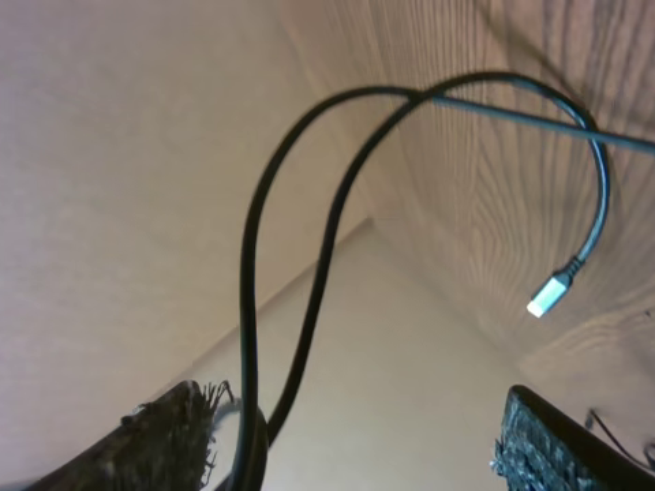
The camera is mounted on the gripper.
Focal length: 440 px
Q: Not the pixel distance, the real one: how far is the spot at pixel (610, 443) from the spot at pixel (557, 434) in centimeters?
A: 65.5 centimeters
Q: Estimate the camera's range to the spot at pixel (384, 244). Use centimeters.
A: 90.7 centimeters
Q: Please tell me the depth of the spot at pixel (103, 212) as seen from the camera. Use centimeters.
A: 46.7 centimeters
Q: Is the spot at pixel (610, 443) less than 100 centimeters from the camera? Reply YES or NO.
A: YES
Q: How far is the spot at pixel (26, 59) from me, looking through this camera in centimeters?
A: 32.8 centimeters
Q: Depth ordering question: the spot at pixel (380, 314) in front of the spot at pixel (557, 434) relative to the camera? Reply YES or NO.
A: NO
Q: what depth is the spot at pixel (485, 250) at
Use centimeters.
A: 41.2 centimeters
